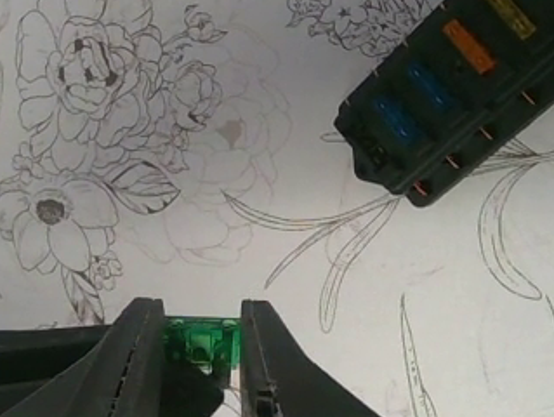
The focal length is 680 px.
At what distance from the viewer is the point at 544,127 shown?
0.816 ft

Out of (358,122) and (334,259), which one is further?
(334,259)

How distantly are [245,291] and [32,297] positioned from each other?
151mm

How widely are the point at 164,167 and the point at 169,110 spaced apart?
0.028 meters

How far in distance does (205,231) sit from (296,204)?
0.167ft

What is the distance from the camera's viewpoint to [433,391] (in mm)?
278

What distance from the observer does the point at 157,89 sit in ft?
1.082

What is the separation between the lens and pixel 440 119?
233 millimetres

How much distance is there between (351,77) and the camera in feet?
0.923

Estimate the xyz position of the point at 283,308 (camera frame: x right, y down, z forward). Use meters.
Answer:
(0.003, 0.045, 0.308)

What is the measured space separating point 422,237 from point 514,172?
42 millimetres

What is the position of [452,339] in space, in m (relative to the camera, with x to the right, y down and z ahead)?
(0.068, 0.051, 0.272)

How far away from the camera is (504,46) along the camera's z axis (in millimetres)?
224

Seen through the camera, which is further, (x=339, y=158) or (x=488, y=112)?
(x=339, y=158)

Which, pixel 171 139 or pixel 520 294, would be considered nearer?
pixel 520 294

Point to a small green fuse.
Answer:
(209, 332)

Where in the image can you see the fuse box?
[492, 58]

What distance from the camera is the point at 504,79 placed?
222mm

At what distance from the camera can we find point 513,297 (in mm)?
259
